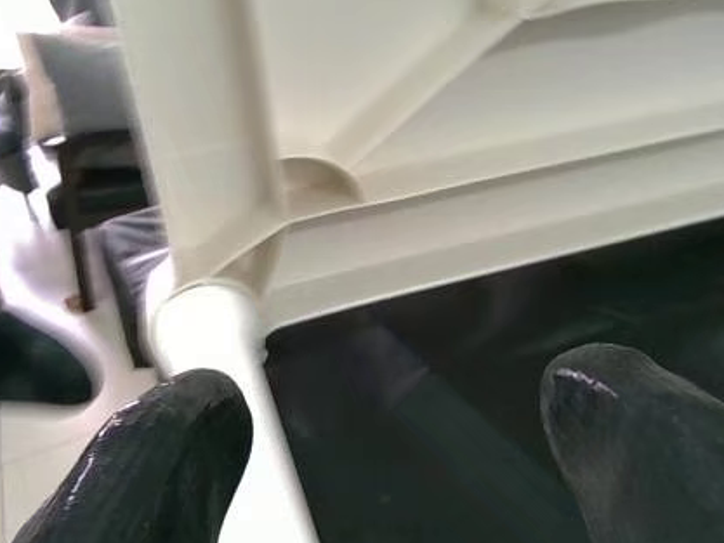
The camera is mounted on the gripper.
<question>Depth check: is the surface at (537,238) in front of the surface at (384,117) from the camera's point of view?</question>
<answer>No.</answer>
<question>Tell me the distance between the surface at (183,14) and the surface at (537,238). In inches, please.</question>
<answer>Approx. 7.6 inches.</answer>
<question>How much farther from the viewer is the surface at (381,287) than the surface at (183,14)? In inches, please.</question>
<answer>Approx. 2.2 inches.</answer>
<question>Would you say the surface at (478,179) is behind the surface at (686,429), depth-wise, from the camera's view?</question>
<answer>Yes.</answer>
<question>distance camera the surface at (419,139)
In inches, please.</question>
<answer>Approx. 12.3 inches.</answer>
